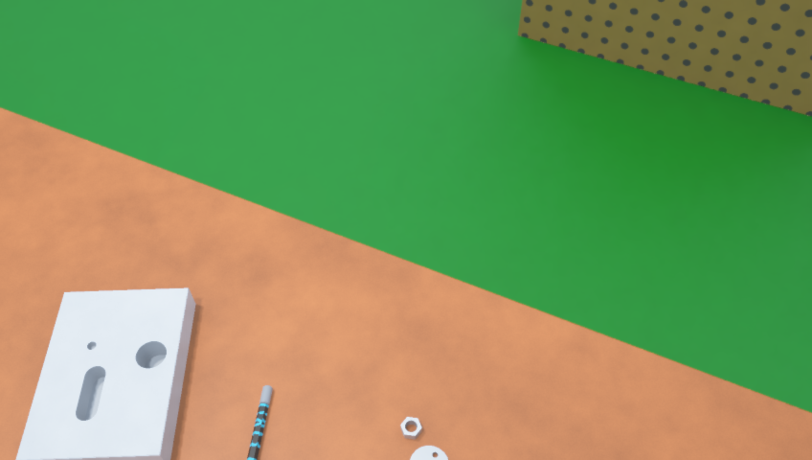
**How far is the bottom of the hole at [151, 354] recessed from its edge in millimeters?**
21 mm

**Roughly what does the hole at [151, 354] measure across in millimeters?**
22 mm

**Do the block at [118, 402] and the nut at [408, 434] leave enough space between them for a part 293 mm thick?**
no

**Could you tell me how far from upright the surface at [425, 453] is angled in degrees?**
90 deg

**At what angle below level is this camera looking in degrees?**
53 deg

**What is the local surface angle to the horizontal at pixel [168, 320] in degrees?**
0 deg

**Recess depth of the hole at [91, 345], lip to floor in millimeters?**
5 mm

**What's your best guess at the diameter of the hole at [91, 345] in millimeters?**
7 mm

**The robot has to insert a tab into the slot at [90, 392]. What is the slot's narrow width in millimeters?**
15 mm

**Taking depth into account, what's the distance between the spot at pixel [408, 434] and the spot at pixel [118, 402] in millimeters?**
199 mm

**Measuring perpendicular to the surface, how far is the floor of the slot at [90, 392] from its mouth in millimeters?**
17 mm

